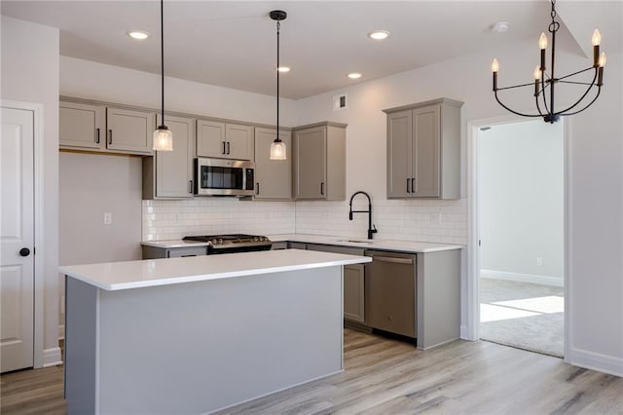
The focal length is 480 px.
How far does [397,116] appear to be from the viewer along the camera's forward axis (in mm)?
4848

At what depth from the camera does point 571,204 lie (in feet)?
12.7

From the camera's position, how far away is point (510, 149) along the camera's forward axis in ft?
25.9

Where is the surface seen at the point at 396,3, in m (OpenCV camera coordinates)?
(0.61, -1.45, 3.43)

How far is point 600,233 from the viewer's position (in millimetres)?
3703

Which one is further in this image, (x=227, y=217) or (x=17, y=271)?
(x=227, y=217)

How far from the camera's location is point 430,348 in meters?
4.32

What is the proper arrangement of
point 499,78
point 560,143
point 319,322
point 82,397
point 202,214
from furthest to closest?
1. point 560,143
2. point 202,214
3. point 499,78
4. point 319,322
5. point 82,397

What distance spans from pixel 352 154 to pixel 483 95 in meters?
1.73

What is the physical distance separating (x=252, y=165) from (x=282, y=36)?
1.91 metres

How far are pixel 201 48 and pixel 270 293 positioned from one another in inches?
97.3

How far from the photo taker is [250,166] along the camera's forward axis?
567 cm

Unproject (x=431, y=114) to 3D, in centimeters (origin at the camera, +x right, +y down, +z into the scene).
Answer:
(114, -88, 455)

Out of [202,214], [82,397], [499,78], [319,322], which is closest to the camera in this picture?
[82,397]

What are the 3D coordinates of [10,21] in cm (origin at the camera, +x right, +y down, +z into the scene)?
(-231, -142, 370)

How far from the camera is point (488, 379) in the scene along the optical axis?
3.53 m

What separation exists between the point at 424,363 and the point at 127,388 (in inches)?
92.0

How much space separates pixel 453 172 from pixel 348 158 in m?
1.55

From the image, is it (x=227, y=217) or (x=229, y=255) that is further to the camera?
(x=227, y=217)

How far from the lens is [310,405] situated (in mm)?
3049

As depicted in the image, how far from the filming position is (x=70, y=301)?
285 centimetres

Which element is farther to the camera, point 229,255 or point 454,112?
point 454,112

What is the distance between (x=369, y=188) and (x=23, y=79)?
3.52 meters
